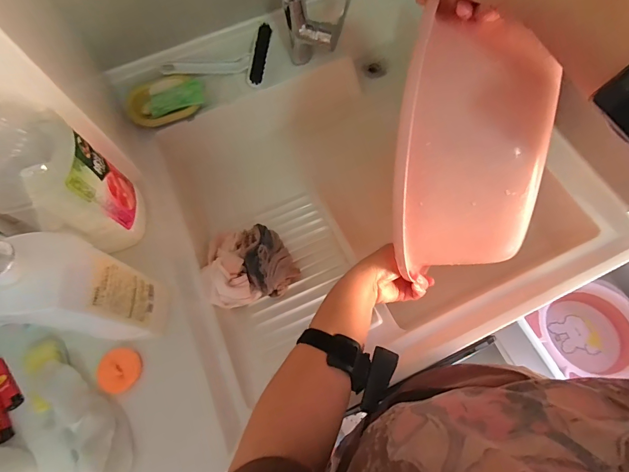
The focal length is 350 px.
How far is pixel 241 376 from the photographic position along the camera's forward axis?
1.618ft

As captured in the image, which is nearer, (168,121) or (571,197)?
(571,197)

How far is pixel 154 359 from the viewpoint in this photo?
49.2 cm

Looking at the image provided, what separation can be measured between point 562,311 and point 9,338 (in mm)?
1386

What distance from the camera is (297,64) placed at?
71.3cm

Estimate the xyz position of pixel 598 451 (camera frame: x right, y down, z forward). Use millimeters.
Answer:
(157, 119, 185)

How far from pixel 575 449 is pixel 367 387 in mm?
213

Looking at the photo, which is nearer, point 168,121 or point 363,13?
point 168,121

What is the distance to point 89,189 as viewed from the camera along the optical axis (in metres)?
0.452

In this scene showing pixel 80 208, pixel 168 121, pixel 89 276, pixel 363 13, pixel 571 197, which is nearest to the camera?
pixel 89 276

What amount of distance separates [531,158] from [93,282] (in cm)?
45.0

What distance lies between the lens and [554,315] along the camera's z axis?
1.127 m

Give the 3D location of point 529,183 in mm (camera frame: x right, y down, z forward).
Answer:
(211, -51, 334)

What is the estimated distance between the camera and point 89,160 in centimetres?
46.0

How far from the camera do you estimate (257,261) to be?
1.832 ft

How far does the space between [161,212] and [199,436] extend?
0.332 meters

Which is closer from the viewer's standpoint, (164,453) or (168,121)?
(164,453)

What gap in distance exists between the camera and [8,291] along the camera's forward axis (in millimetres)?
321

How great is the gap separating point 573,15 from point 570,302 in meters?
1.149

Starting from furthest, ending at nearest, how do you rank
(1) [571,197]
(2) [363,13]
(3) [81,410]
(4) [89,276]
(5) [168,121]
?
(2) [363,13] → (5) [168,121] → (1) [571,197] → (3) [81,410] → (4) [89,276]

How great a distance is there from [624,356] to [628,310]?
0.139 m

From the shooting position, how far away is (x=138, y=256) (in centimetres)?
54.3

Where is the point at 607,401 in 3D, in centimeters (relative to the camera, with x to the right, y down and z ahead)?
(18.2, 10.3, 20.7)
